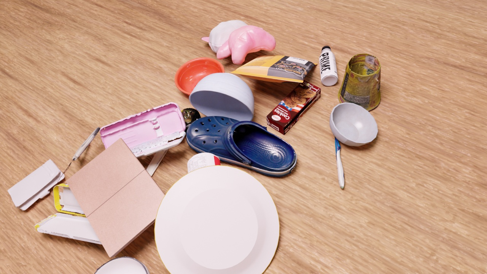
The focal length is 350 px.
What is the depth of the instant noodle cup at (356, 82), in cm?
79.1
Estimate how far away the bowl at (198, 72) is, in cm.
90.3
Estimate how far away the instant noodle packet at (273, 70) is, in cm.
84.1
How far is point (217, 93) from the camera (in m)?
0.75
